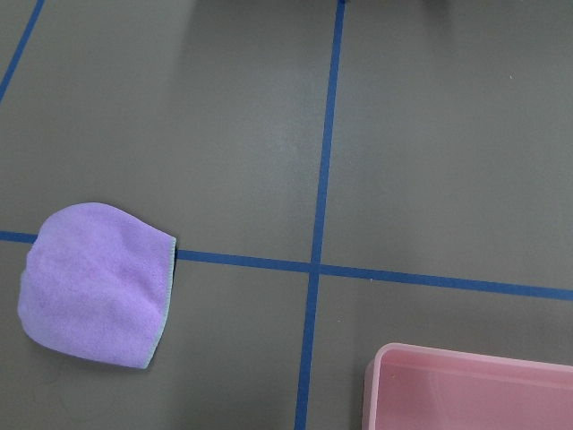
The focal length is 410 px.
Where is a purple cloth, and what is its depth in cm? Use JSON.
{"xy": [98, 273], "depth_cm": 39.1}
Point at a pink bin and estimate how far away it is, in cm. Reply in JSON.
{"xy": [418, 387], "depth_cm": 37.6}
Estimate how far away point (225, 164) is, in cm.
46.1
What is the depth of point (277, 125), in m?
0.477
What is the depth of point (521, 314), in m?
0.398
